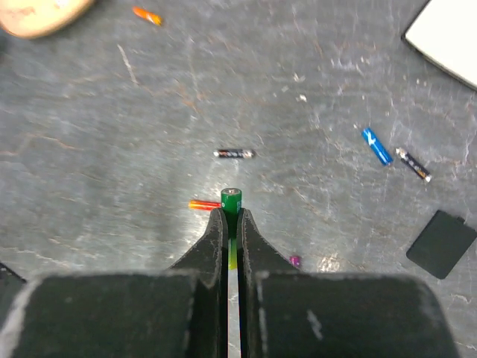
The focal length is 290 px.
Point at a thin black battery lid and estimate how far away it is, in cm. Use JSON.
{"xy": [446, 238], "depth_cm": 27.4}
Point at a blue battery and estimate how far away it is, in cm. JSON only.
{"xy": [368, 134], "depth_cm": 29.5}
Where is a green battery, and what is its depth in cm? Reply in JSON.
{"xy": [231, 195], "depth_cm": 14.3}
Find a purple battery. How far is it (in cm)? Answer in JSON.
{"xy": [297, 264], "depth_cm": 8.0}
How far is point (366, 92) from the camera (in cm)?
31.0
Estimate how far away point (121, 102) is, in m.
0.38
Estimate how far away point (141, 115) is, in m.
0.37
